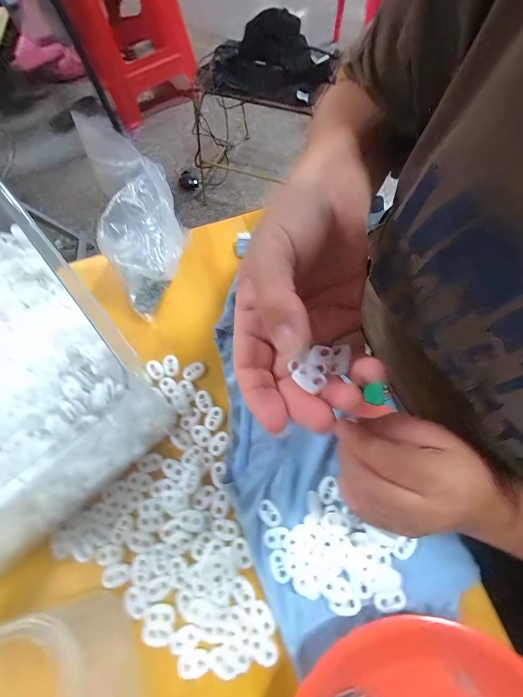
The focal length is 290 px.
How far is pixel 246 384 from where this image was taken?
0.152 meters

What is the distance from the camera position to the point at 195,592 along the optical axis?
8.90 inches

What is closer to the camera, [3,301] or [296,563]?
[296,563]

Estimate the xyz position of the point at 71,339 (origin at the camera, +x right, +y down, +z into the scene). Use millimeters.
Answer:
(-173, -8, 264)

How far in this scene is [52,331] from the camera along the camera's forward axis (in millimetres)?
266

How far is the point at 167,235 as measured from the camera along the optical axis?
0.898 ft

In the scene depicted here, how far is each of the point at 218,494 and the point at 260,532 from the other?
46 mm

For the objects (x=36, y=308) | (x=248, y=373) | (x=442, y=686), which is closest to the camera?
(x=248, y=373)

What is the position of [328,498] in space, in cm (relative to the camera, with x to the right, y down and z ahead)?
(5.6, 12.6, 24.3)

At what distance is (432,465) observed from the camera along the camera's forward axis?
0.559ft

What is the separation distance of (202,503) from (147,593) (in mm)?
74

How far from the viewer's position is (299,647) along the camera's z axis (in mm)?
207

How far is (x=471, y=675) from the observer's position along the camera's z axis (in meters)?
0.195

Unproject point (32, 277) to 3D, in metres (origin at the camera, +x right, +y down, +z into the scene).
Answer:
(-0.223, -0.069, 0.282)

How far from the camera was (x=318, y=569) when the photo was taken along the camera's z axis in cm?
22.0

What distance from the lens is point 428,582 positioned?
0.714 feet

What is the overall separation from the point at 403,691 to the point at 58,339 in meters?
0.375

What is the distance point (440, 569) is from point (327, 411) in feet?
0.648

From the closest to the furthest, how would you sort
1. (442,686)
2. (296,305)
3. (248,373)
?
(296,305), (248,373), (442,686)

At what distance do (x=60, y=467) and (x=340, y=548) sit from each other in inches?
9.17

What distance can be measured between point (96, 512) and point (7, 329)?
0.620 ft

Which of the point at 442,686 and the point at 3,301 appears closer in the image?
the point at 442,686

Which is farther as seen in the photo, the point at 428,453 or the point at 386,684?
the point at 386,684
